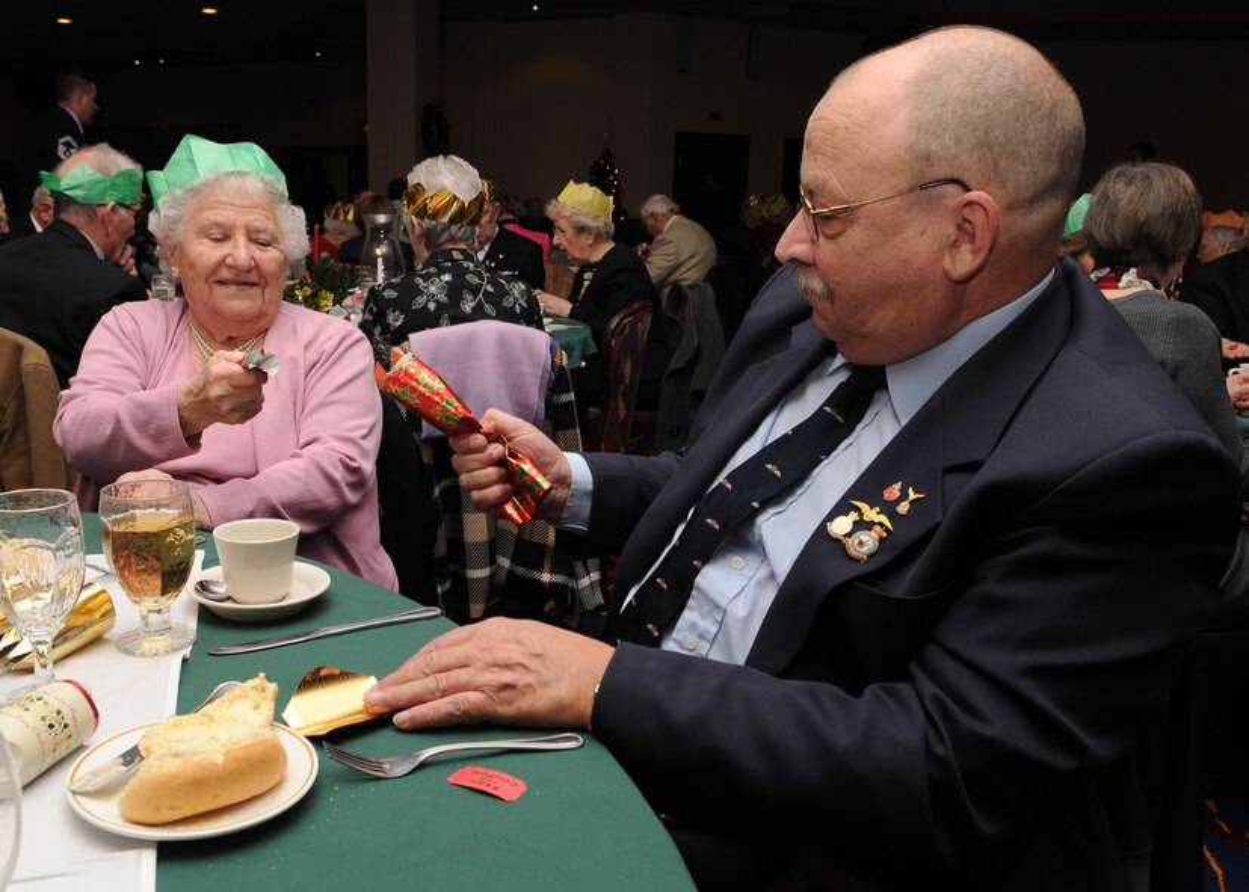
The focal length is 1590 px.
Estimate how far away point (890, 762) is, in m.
1.15
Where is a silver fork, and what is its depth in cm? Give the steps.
Position in the image: (428, 752)
Endpoints: (331, 758), (582, 740)
Span in the image = √((582 - 331)² + (758 - 740)²) = 252 px
Real span ≈ 16.9 cm
Depth = focal length × real span / span in the image = 1590 × 16.9 / 252 = 106.6 cm
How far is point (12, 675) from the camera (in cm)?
117.0
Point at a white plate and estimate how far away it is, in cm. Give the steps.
Position in the image: (204, 821)
Endpoints: (71, 800), (310, 785)
Span in the image = √((310 - 71)² + (800 - 785)²) = 239 px
Real span ≈ 15.2 cm
Depth = focal length × real span / span in the image = 1590 × 15.2 / 239 = 101.1 cm
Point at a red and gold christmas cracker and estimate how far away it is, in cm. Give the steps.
Position in the image: (461, 423)
Endpoints: (394, 364), (538, 501)
Span in the image = √((538 - 394)² + (501 - 364)²) = 199 px
Real span ≈ 17.8 cm
Depth = focal length × real span / span in the image = 1590 × 17.8 / 199 = 142.2 cm
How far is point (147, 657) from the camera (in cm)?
120.8
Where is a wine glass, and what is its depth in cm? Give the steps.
Position in the image: (150, 557)
Endpoints: (144, 480), (157, 655)
Span in the image = √((157 - 144)² + (655 - 480)²) = 175 px
Real span ≈ 13.5 cm
Depth = focal length × real span / span in the image = 1590 × 13.5 / 175 = 122.7 cm
